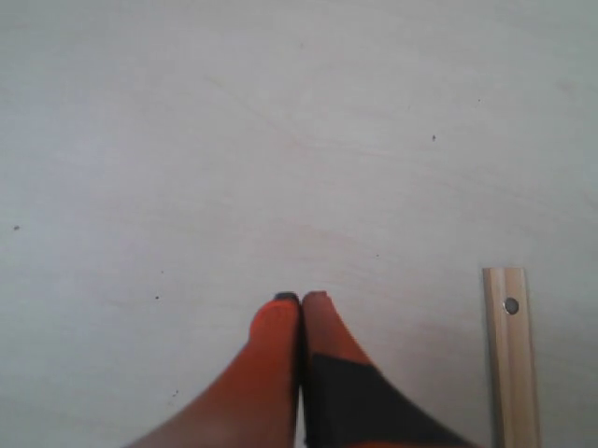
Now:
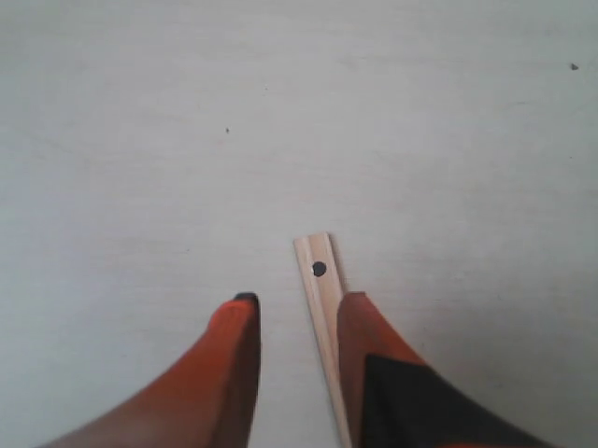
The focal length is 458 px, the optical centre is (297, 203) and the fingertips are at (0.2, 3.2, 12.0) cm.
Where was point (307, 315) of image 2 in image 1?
[485, 352]
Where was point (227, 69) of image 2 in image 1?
[440, 73]
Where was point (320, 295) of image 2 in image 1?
[508, 334]
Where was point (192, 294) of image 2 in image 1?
[377, 303]
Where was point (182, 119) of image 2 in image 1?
[389, 118]
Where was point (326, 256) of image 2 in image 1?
[520, 293]
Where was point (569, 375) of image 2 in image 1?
out of view
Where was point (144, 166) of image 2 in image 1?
[345, 159]
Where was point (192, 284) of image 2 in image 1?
[377, 292]
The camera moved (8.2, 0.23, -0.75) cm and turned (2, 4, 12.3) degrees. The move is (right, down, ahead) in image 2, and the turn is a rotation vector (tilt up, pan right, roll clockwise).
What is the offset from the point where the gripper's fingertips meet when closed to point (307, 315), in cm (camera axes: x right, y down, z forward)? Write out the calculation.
In image 1: (485, 352)
Lens distortion: small
With the camera's turn undone = (485, 352) rotated by (-2, -4, -12.3) degrees = (479, 326)
Shift in x = 479 − 307 = 172 px
Pixels from centre = 479 − 297 = 182 px
Depth = (focal length × move right − pixels from centre × move ahead) ÷ shift = (458 × 8.2 − 182 × (-0.75)) ÷ 172 = (3755.6 − (-136.5)) ÷ 172 = 3892.1 ÷ 172 = 22.6 cm
Right of the camera = (x − centre x) × depth ÷ focal length = (307 − 297) × 22.6 ÷ 458 = 0.5 cm
Down from the camera = (y − centre y) × depth ÷ focal length = (315 − 203) × 22.6 ÷ 458 = 5.5 cm
From the fingertips = (right, down, depth) − fingertips = (0.5, 5.5, 22.6) − (0.2, 3.2, 12.0) = (0.3, 2.3, 10.6) cm
Would closing now pinch that exact spot? no
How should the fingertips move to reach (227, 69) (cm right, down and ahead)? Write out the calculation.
In image 1: (440, 73)
Lens distortion: small
With the camera's turn undone = (440, 73) rotated by (-2, -4, -12.3) degrees = (376, 69)
Shift in x = 376 − 227 = 149 px
Pixels from centre = 376 − 297 = 79 px
Depth = (focal length × move right − pixels from centre × move ahead) ÷ shift = (458 × 8.2 − 79 × (-0.75)) ÷ 149 = (3755.6 − (-59.25)) ÷ 149 = 3814.85 ÷ 149 = 25.6 cm
Right of the camera = (x − centre x) × depth ÷ focal length = (227 − 297) × 25.6 ÷ 458 = -3.9 cm
Down from the camera = (y − centre y) × depth ÷ focal length = (69 − 203) × 25.6 ÷ 458 = -7.5 cm
From the fingertips = (right, down, depth) − fingertips = (-3.9, -7.5, 25.6) − (0.2, 3.2, 12.0) = (-4.1, -10.7, 13.6) cm
Would closing now pinch that exact spot? no
